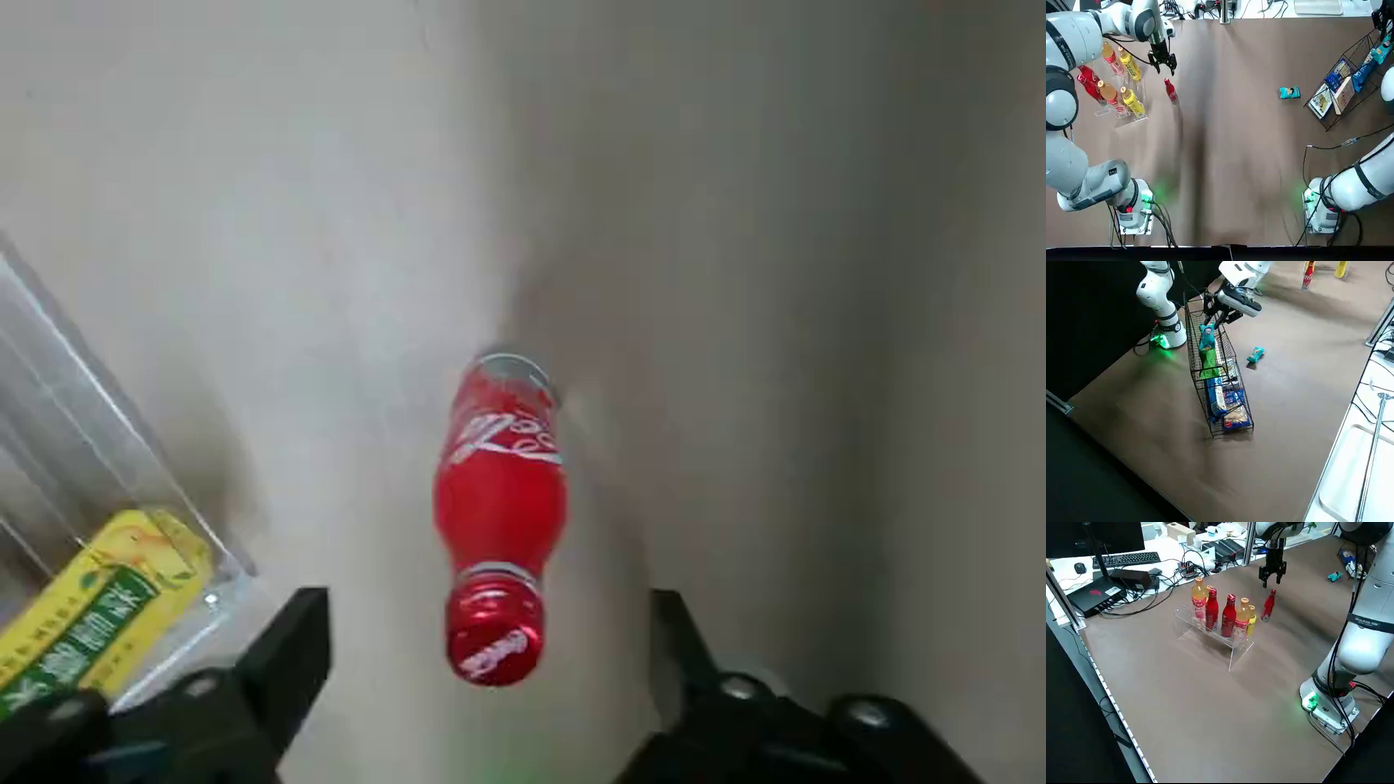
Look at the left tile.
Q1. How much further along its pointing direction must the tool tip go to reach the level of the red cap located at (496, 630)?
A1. About 0.6 in.

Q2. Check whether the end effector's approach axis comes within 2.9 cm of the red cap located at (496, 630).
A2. Yes.

